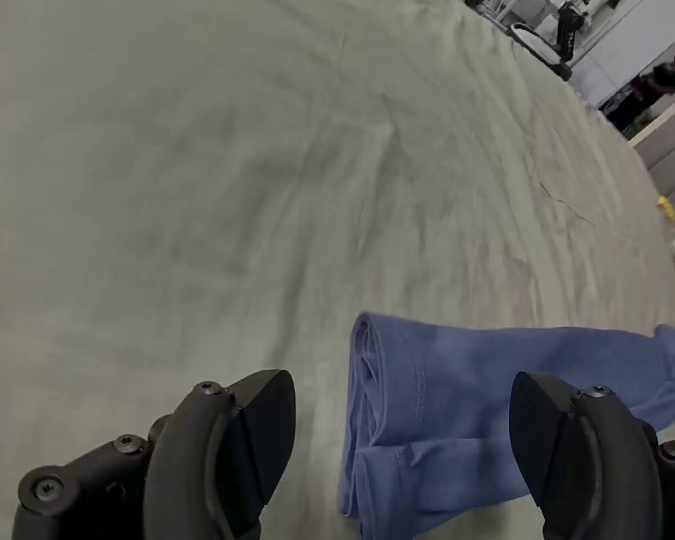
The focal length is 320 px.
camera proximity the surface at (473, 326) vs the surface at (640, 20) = The surface at (473, 326)
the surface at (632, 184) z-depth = 0.60m
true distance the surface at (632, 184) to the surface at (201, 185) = 1.00m
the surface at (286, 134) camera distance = 0.20m
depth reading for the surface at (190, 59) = 0.20m
